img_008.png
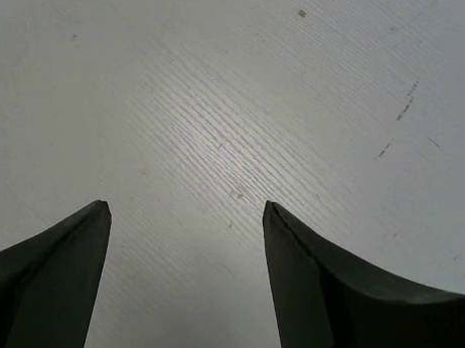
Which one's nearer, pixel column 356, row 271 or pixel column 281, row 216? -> Pixel column 356, row 271.
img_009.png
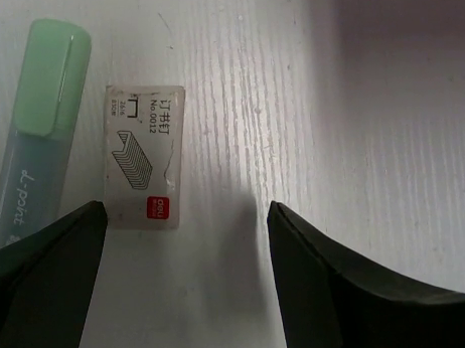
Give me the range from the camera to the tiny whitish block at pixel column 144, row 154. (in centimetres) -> 15.0 cm.
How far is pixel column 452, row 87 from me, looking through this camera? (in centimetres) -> 18.2 cm.
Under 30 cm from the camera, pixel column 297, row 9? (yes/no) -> Yes.
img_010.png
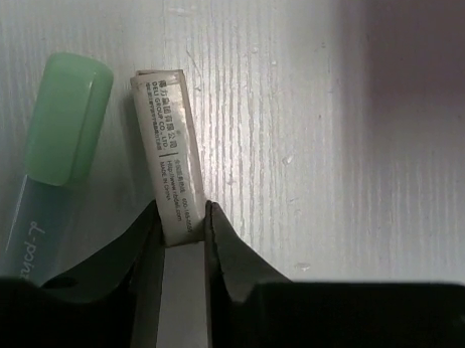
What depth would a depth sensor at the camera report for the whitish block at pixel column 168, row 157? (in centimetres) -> 12.1 cm.
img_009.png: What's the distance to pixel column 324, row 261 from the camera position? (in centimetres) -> 9.2 cm.
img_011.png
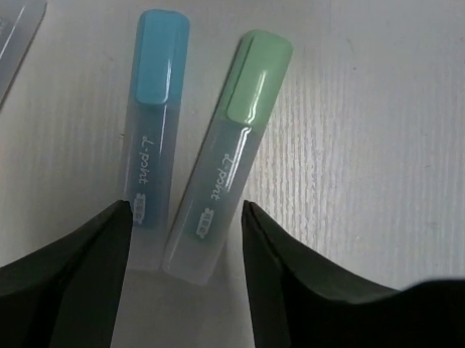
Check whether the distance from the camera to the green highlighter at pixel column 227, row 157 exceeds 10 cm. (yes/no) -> Yes.
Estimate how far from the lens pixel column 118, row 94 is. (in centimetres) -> 18.4 cm.
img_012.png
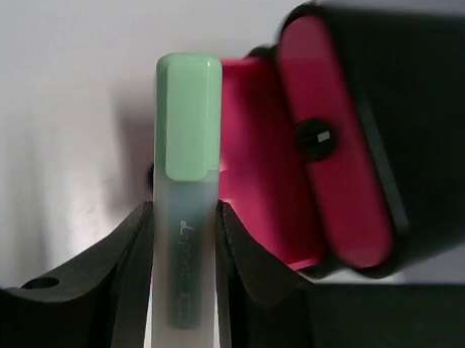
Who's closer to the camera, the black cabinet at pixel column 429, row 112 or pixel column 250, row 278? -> Pixel column 250, row 278.
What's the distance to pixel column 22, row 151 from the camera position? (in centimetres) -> 31.3 cm.
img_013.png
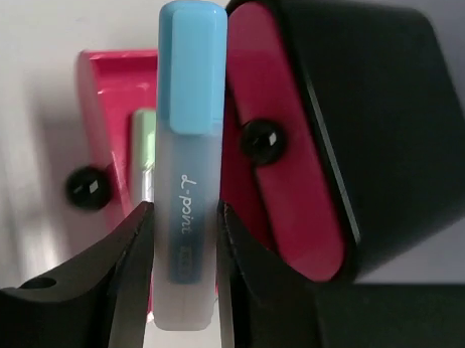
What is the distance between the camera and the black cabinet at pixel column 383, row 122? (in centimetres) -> 26.5 cm.
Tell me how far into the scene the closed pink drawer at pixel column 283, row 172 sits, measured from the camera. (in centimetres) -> 24.9 cm.
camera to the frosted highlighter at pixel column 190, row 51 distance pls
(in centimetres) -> 12.8 cm.
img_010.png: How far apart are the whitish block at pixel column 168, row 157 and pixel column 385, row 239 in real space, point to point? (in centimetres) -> 10.5 cm.
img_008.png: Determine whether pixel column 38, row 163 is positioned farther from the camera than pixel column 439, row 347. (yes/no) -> Yes.
